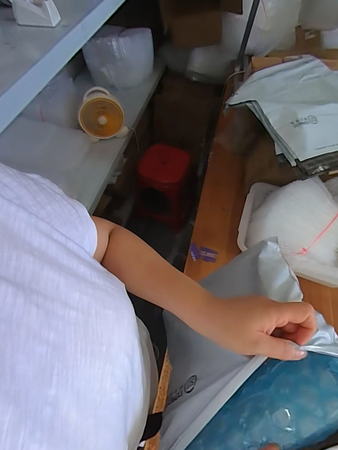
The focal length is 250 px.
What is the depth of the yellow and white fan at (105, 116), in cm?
117.1
